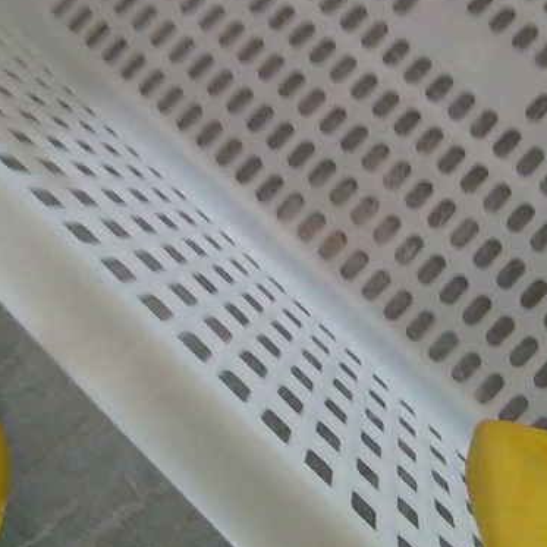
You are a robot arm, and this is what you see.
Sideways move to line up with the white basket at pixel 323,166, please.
Right 29 millimetres.
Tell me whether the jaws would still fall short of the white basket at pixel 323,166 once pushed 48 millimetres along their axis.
Yes.
